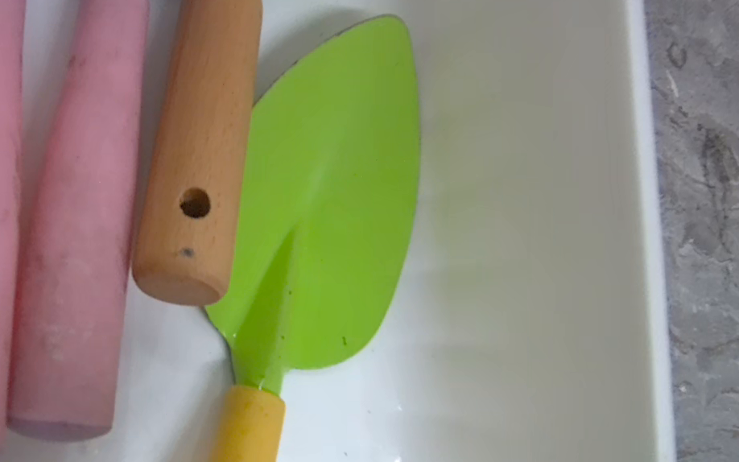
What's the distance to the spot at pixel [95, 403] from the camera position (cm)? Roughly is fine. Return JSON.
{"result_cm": 10}
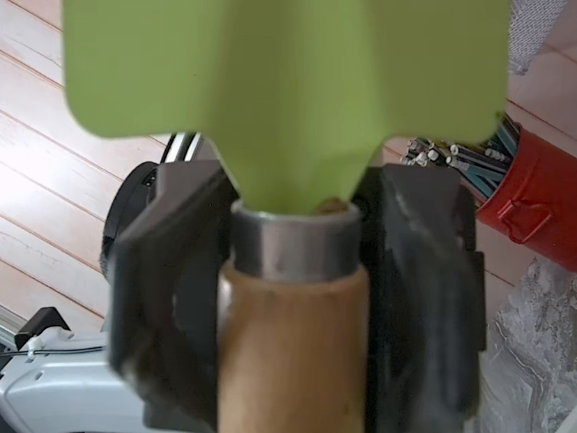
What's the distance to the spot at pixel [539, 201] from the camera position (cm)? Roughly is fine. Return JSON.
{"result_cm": 40}
